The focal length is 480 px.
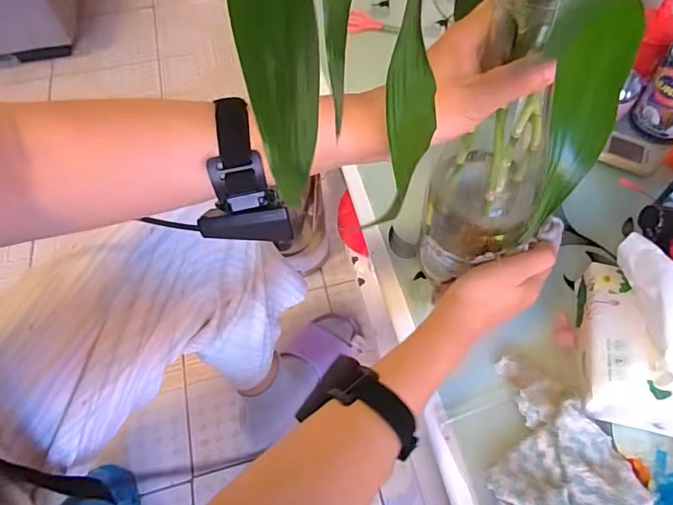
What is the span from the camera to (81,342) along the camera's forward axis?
45.0cm

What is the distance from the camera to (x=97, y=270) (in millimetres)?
456

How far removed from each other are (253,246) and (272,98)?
323 mm

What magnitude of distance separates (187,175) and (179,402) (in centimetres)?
68.0

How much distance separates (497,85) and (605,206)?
0.389 m

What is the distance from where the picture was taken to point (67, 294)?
17.85 inches

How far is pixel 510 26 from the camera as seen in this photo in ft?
1.005

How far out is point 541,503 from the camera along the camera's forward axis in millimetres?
372

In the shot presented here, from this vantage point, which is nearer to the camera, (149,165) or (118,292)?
(149,165)

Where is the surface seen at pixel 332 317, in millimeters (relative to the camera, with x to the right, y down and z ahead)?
(-6, 125, 919)

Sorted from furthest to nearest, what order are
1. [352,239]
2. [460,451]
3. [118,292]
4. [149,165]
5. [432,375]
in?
1. [352,239]
2. [118,292]
3. [460,451]
4. [432,375]
5. [149,165]

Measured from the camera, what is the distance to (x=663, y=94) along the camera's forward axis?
0.563 m

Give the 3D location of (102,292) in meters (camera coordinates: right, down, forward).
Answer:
(-0.213, 0.036, 0.455)

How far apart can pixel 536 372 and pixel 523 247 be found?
0.121m

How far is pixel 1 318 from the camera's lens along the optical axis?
1.500 ft

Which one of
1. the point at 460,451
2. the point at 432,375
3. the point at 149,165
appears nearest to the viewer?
the point at 149,165

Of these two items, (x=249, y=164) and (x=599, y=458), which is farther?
(x=599, y=458)

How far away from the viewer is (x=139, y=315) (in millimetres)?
471

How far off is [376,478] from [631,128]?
0.584 m

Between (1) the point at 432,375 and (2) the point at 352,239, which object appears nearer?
(1) the point at 432,375

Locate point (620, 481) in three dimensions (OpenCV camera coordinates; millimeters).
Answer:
(239, 192, 384)

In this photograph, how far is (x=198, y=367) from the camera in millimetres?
914
